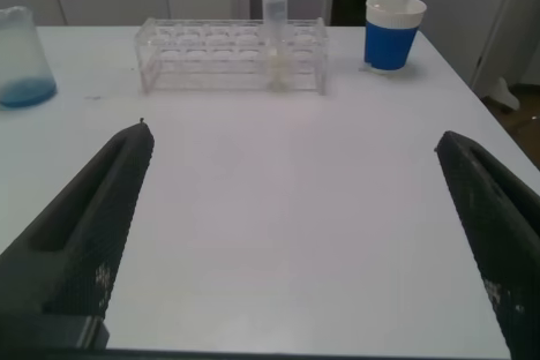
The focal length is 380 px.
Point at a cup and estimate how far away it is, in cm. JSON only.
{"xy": [396, 12], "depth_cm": 48.1}
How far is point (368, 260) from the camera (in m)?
0.293
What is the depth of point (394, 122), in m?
0.437
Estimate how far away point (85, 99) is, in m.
0.483
